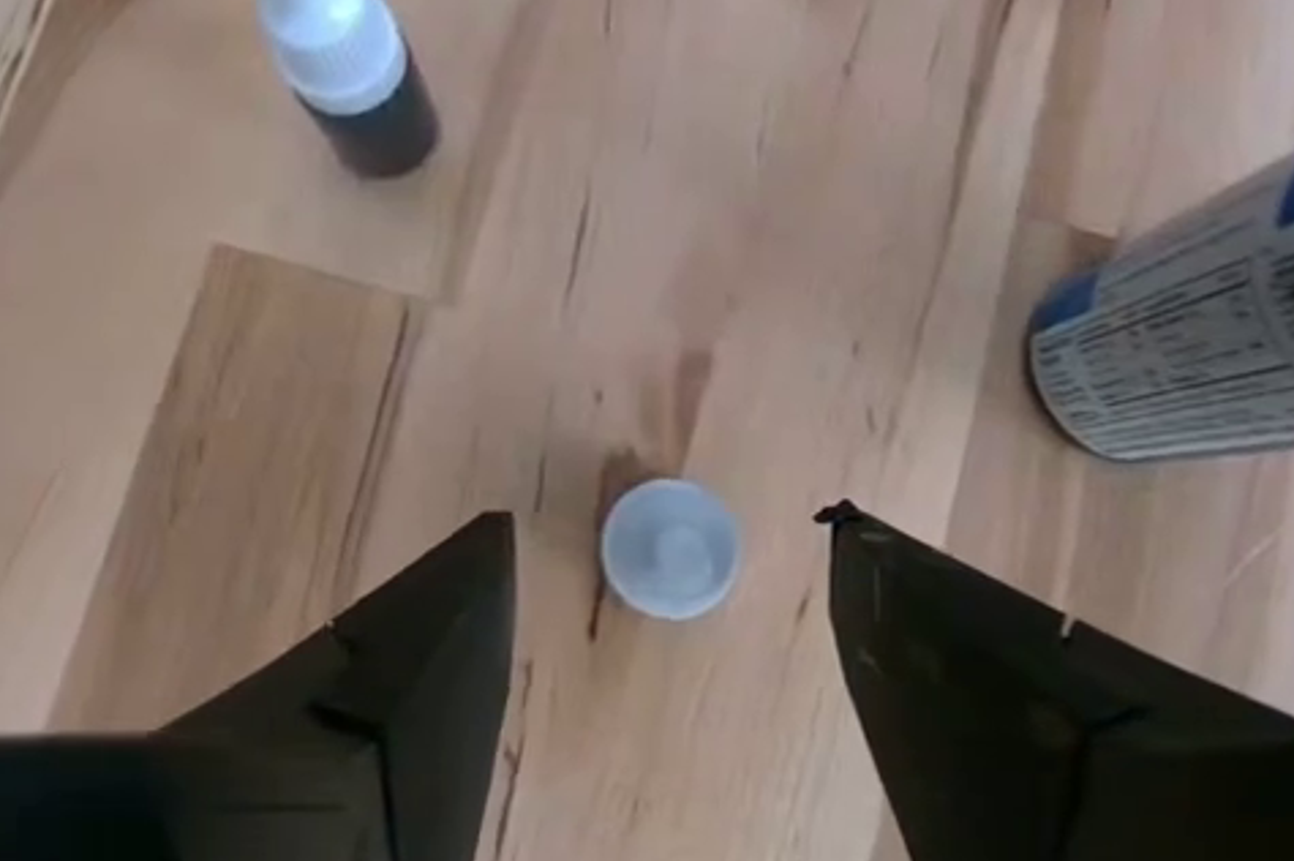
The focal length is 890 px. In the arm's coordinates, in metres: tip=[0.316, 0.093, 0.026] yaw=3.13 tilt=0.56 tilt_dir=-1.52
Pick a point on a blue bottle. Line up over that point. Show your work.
Blue bottle: pixel (1251, 311)
Spot straight below the gripper: (680, 545)
Gap right in the picture ≈ 0.062 m
Gap up in the picture ≈ 0.024 m
Picture right, in the arm's axes = (cos(yaw), sin(yaw)) = (cos(3.13), sin(3.13)) = (-1.000, 0.012)
Picture up, in the arm's axes = (-sin(yaw), cos(yaw)) = (-0.012, -1.000)
Move = gap right × picture right + gap up × picture up = 0.062 × (-1.000, 0.012) + 0.024 × (-0.012, -1.000) = (-0.062, -0.023) m
Target = tip + move = (0.316, 0.093) + (-0.062, -0.023) = (0.254, 0.070) m
Distance to move = √((-0.062)² + (-0.023)²) = 0.066 m
Lined up to begin with (within 0.02 m)? 0.066 ≥ 0.02, so no
